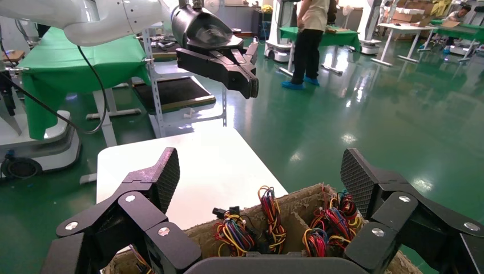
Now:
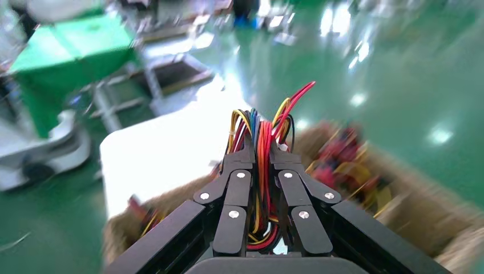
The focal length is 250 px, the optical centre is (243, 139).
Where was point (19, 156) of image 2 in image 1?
[4, 150]
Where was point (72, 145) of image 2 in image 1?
[62, 145]
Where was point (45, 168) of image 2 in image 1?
[27, 166]
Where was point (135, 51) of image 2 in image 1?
[145, 68]
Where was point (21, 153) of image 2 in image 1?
[7, 147]
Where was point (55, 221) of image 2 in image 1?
[29, 223]
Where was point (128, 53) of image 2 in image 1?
[137, 69]
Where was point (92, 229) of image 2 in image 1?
hidden
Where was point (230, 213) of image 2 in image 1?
out of view
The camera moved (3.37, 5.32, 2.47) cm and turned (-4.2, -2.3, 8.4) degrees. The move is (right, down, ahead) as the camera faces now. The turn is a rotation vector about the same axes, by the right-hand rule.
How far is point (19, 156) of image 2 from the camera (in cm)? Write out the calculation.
In image 1: (4, 150)
Lens distortion: small
Without the rotation = (4, 150) rotated by (4.2, 2.3, -8.4) degrees = (26, 164)
Parallax in y = 164 − 156 = 8 px, too small to triangulate
Depth ≈ 150.2 cm
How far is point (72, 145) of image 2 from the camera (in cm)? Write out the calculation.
In image 1: (62, 145)
Lens distortion: small
Without the rotation = (62, 145) rotated by (4.2, 2.3, -8.4) degrees = (79, 152)
Parallax in x = 79 − 72 = 7 px, too small to triangulate
Depth ≈ 168.5 cm
